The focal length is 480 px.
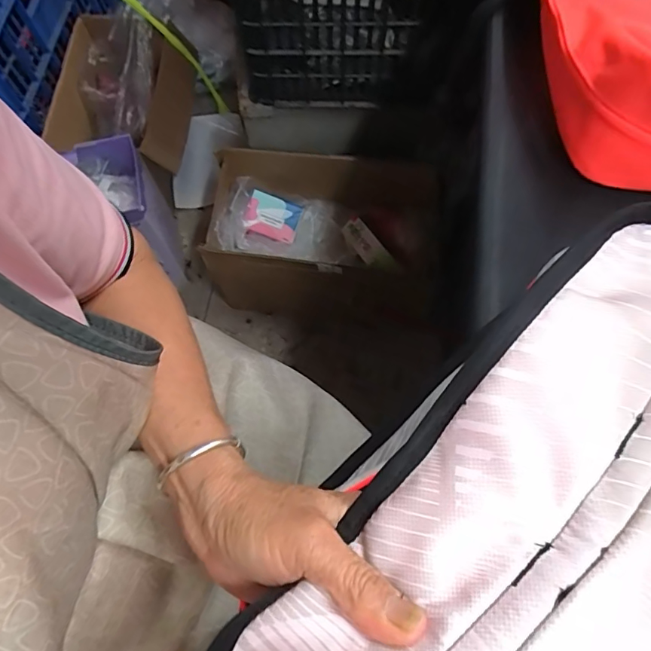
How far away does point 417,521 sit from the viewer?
220 millimetres

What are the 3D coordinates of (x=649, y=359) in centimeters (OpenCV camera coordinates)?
(15.9, 1.6, 23.5)

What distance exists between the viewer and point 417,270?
3.086 feet

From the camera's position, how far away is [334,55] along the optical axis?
2.453ft

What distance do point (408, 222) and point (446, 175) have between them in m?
0.15

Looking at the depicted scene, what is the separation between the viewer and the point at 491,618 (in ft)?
0.64

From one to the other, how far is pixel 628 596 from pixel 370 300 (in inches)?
30.41

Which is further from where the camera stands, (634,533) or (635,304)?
(635,304)

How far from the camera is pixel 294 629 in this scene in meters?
0.21

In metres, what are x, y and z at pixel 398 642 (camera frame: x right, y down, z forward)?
(0.031, 0.132, 0.199)

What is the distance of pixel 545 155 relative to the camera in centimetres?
42.3

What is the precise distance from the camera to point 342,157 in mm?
938

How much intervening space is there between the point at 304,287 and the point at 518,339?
0.78m

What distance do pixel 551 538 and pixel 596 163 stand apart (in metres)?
0.33

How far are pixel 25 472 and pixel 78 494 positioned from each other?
0.118 feet

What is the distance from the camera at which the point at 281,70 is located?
77.9cm

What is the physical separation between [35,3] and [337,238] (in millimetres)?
822

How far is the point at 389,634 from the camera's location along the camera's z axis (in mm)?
201

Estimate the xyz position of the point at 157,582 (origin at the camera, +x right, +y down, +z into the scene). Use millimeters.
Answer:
(-113, 174, 323)

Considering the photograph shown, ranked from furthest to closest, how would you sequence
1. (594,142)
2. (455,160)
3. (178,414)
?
(455,160)
(594,142)
(178,414)

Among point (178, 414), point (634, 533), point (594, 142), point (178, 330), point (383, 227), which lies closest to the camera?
point (634, 533)

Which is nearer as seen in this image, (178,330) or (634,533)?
(634,533)

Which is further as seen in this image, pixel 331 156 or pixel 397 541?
pixel 331 156
